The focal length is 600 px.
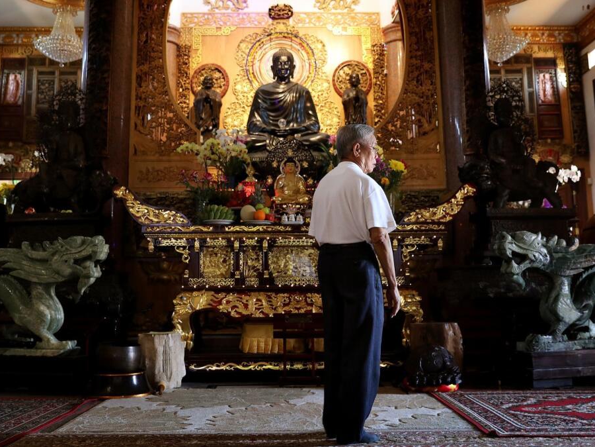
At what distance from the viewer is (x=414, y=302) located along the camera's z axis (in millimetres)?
3803

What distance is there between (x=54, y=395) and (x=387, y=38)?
7483 mm

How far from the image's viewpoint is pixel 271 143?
17.4 feet

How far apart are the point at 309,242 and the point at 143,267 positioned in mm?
1758

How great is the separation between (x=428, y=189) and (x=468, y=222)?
51cm

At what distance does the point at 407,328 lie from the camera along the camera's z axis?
3.84 m

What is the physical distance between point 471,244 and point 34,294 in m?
3.31

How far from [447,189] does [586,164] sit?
5348mm

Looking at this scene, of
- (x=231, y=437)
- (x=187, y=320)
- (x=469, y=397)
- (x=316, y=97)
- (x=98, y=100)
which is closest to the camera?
(x=231, y=437)

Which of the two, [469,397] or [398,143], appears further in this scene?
[398,143]

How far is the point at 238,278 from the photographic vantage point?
12.7ft

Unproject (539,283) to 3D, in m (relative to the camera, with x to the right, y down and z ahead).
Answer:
(1.63, 0.40, 4.08)

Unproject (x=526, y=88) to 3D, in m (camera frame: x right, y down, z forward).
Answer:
(3.69, -2.17, 9.69)

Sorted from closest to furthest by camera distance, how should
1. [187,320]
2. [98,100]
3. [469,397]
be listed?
[469,397] → [187,320] → [98,100]

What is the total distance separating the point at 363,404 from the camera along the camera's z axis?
1.97 m

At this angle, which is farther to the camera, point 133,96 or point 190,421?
point 133,96

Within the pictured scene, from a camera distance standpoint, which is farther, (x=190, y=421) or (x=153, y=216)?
(x=153, y=216)

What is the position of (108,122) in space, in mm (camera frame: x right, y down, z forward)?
(-1609, -856, 5047)

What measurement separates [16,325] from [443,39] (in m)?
4.29

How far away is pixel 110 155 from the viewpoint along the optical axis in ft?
16.5

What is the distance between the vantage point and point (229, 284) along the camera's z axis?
3.83m

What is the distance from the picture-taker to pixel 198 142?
552cm

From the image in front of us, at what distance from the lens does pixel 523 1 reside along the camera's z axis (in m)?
8.42
